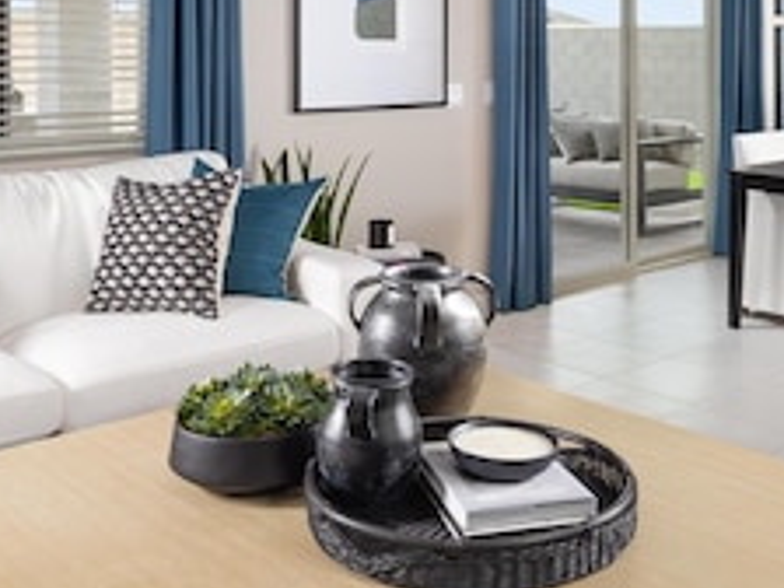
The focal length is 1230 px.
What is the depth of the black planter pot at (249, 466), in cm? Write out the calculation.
Edges: (167, 459), (307, 463)
Physical size ≈ 24.5 cm
Size in pixels = √((307 − 167)² + (463 − 459)²) = 140 px
Depth = focal length × physical size / size in pixels = 1230 × 24.5 / 140 = 215.2 cm
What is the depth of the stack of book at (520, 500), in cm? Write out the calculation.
Edges: (427, 484), (598, 512)
Physical size ≈ 27.1 cm
Size in pixels = √((598 − 427)² + (512 − 484)²) = 173 px
Depth = focal length × physical size / size in pixels = 1230 × 27.1 / 173 = 192.7 cm
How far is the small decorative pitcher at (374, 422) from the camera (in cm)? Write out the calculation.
Edges: (367, 357), (367, 505)
Physical size ≈ 23.6 cm
Size in pixels = 505 − 357 = 148 px
Depth = focal length × physical size / size in pixels = 1230 × 23.6 / 148 = 196.1 cm
